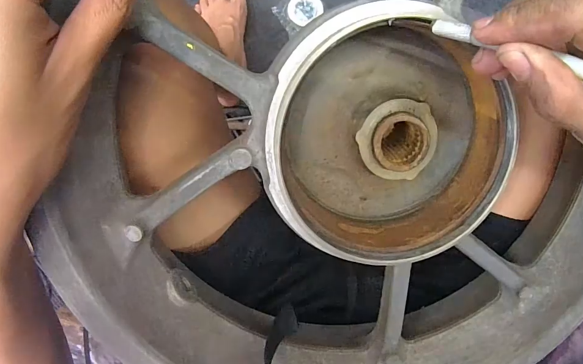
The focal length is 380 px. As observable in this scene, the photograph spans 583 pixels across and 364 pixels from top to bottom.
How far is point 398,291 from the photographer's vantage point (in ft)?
0.81

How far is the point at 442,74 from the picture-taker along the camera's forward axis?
0.22m

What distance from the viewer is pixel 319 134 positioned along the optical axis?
0.23 metres

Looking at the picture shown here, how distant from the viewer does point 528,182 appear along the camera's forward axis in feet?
0.89

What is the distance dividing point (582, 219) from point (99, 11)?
311 millimetres

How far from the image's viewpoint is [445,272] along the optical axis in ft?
1.02

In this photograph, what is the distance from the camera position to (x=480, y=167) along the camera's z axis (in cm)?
23.5

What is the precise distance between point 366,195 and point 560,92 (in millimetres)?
155

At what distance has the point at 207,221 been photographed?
0.910 feet

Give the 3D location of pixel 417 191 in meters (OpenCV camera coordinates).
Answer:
(0.087, 0.007, 0.251)

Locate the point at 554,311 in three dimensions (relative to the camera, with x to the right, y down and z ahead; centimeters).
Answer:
(19.1, 9.6, 21.3)

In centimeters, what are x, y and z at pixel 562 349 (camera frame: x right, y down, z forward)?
(74.5, 47.1, 76.0)

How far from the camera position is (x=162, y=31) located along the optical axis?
0.528ft

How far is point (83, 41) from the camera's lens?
104mm
